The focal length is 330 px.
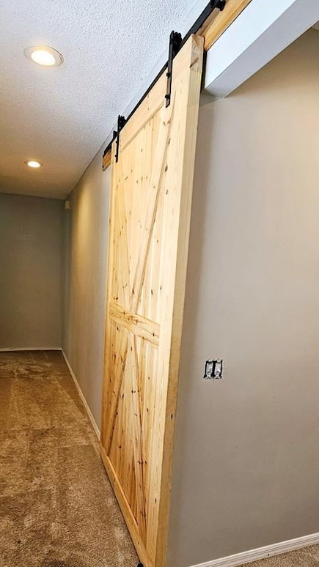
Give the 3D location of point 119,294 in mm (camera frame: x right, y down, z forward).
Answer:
(-287, 95, 2381)

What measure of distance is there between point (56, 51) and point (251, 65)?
114 cm

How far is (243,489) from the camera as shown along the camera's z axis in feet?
5.53

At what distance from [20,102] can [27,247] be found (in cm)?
380

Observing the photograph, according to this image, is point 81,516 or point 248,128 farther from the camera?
point 81,516

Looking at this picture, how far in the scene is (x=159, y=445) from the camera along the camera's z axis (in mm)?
1514

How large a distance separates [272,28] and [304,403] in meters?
1.63

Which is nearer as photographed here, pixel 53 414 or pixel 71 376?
pixel 53 414

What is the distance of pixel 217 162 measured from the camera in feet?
5.05

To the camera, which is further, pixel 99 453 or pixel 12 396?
pixel 12 396

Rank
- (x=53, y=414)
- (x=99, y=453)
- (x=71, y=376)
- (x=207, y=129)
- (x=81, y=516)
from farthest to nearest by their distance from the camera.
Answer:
(x=71, y=376) → (x=53, y=414) → (x=99, y=453) → (x=81, y=516) → (x=207, y=129)

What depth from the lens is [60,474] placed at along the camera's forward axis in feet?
7.77

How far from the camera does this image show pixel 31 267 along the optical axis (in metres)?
6.02

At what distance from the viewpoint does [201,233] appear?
1524 millimetres

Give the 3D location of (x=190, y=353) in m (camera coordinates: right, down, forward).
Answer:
(0.14, 0.33, 1.53)

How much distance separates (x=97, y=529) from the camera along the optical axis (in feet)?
6.12

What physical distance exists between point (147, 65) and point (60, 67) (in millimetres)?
504

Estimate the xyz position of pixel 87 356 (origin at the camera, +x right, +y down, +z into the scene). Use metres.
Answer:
(-0.82, 0.84, 3.68)

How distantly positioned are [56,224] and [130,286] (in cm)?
450

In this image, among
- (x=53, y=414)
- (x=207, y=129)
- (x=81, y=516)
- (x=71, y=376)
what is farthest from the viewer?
(x=71, y=376)

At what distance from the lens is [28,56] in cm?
196

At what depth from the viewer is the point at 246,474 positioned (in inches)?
66.4

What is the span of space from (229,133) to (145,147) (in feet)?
1.89
